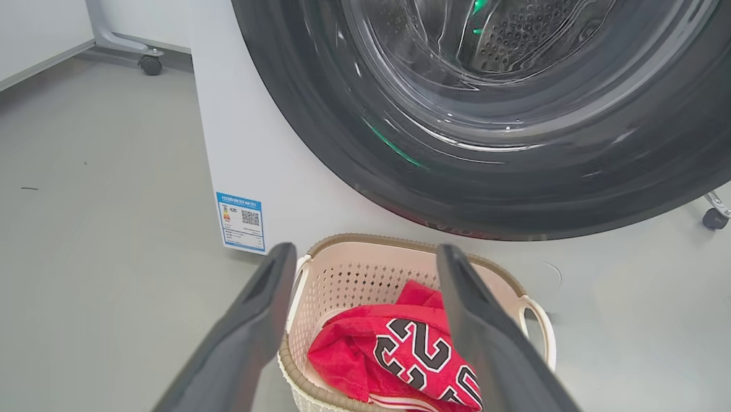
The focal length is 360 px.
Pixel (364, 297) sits 21 inches from the camera.
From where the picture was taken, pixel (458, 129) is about 16 inches away.
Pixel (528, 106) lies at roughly 15 inches from the camera.
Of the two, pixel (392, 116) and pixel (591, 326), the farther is pixel (591, 326).
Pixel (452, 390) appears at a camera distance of 15 inches.
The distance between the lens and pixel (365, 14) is 14 inches.
